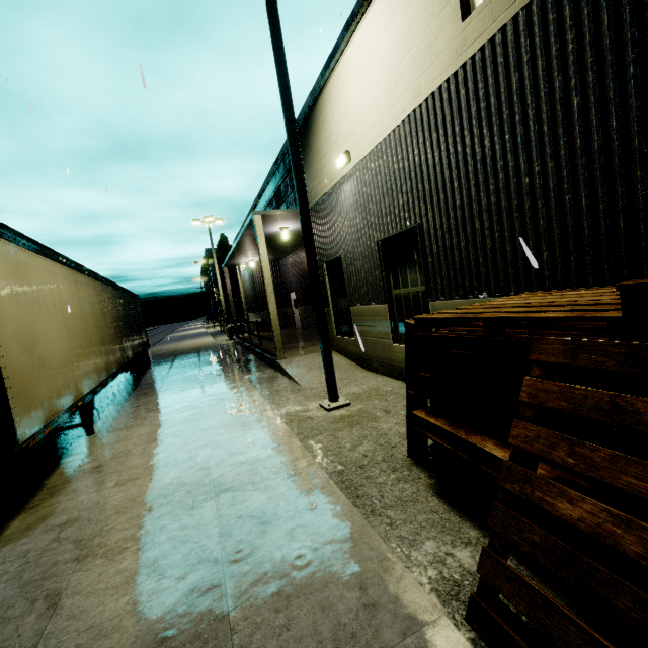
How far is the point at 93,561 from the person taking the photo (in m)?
2.99

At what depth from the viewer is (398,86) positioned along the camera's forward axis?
6141mm

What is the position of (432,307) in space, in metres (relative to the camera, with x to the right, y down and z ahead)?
(2.13, -0.33, 6.34)

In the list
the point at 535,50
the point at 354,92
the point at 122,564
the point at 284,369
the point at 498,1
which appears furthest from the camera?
the point at 284,369

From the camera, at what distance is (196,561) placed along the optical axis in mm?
2789

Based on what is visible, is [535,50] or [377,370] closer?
[535,50]

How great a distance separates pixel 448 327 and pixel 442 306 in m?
2.34

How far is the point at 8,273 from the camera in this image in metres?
4.15

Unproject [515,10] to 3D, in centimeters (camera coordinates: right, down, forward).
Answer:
(237, -387, 400)

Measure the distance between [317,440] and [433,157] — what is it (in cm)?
523

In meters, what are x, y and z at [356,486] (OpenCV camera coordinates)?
(0.40, 1.95, 3.89)

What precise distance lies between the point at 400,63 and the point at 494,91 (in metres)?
2.44

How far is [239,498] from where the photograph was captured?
3617 mm

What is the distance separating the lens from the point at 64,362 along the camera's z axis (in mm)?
5395

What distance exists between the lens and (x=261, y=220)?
35.1 feet

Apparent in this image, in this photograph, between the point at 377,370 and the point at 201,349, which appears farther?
the point at 201,349

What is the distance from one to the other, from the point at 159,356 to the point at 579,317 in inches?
837

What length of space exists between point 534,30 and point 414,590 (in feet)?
19.3

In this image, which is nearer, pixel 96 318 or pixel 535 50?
pixel 535 50

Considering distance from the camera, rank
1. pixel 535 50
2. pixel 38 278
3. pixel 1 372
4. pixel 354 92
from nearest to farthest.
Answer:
pixel 1 372
pixel 535 50
pixel 38 278
pixel 354 92

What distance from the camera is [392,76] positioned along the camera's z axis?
20.5 ft

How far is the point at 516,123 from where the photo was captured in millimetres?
4234

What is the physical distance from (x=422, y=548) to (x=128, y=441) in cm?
545
